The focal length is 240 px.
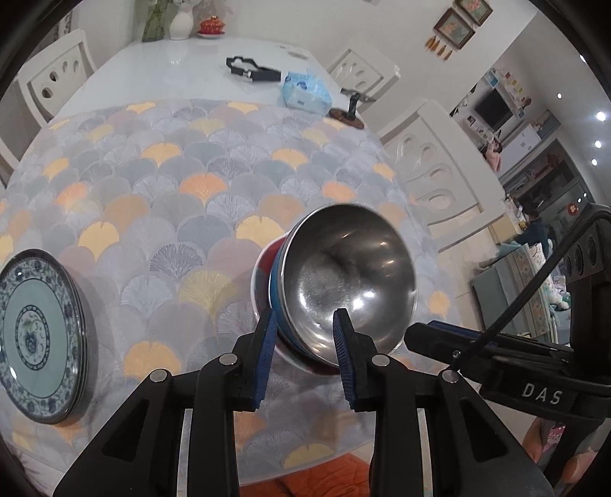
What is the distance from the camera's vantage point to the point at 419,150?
0.48m

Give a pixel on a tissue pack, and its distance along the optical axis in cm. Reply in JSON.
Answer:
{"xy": [305, 91], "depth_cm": 40.2}

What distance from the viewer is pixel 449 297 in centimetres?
33.5

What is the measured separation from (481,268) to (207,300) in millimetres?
2320

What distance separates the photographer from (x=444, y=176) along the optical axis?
43.3cm

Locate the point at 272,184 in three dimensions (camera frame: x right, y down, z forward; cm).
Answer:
(-4.1, -9.4, 30.3)

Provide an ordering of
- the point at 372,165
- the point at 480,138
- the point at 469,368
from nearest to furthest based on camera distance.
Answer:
the point at 469,368, the point at 372,165, the point at 480,138

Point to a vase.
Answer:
[181, 23]

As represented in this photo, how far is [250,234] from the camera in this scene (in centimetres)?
25.9

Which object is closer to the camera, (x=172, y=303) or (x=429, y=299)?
(x=172, y=303)

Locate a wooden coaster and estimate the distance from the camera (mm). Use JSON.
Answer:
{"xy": [357, 122], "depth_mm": 486}

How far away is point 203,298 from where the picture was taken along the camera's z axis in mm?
210

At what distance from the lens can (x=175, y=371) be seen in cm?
17.0

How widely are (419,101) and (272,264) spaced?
1.960ft

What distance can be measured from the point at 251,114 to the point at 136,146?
0.21 m

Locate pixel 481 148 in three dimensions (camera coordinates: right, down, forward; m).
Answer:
(3.297, -1.973, 3.043)

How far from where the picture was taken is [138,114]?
27.0 cm

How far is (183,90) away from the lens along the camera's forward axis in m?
0.35

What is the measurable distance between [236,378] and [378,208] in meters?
0.34

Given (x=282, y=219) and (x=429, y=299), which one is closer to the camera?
(x=282, y=219)
